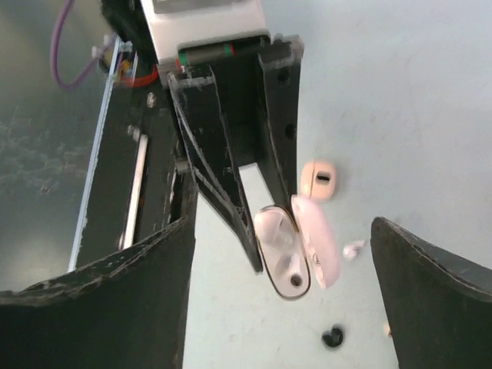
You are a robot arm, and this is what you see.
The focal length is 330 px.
> Would a leftward sideways sweep of the gripper, in the camera's view, be the direction that could clip the black earbud at 333,336?
no
> Compared with panning left, does panning the camera right carry less or more chance of the black earbud at 333,336 blocking the middle of the view?
more
